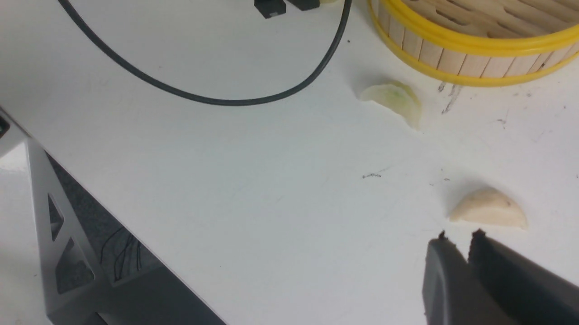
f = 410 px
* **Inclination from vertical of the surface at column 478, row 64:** 1 deg
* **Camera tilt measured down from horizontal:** 70 deg
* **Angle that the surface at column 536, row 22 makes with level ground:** 1 deg
